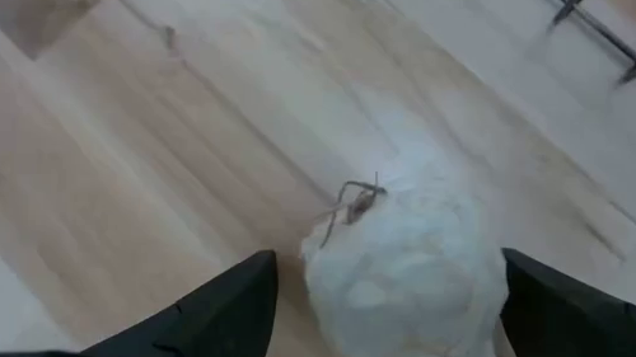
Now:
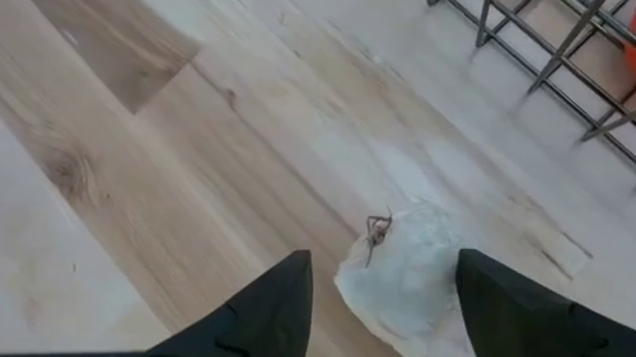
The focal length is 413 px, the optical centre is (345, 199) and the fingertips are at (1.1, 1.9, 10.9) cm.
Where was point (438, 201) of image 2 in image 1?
[446, 163]
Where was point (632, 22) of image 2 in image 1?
out of view
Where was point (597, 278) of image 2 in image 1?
out of view
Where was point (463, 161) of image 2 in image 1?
[477, 111]
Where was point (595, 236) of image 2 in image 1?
out of view
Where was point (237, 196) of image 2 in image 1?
[177, 166]
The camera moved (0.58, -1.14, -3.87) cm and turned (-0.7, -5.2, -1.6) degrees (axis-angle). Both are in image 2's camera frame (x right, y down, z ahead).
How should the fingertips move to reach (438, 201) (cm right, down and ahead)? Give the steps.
Match in image 1: (446, 163)
Lens distortion: small
Without the rotation = (446, 163) rotated by (0.7, 5.2, 1.6) degrees = (488, 160)
Disparity in x = 488 - 438 = 50 px
Pixels from centre = 488 - 345 = 143 px
Depth = (focal length · move right - pixels from centre · move ahead) / disparity = (413 · 0.58 - 143 · (-3.87)) / 50 = (239.54 - (-553.41)) / 50 = 792.95 / 50 = 15.9 cm
Right of the camera = (x - centre x) · depth / focal length = (438 - 345) · 15.9 / 413 = 3.6 cm
Down from the camera = (y - centre y) · depth / focal length = (201 - 199) · 15.9 / 413 = 0.1 cm
Offset = (right, down, depth) - fingertips = (3.6, 0.1, 15.9) - (1.1, 1.9, 10.9) = (2.5, -1.8, 5.0) cm
Between the fingers? no
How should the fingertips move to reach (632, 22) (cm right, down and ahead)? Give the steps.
Match in image 1: out of view, so can't triangulate
Estimated depth ≈ 13.2 cm
Right of the camera ≈ 9.3 cm
Down from the camera ≈ -5.8 cm
Offset = (right, down, depth) - fingertips = (9.3, -5.8, 13.2) - (1.1, 1.9, 10.9) = (8.2, -7.7, 2.3) cm
Between the fingers? no
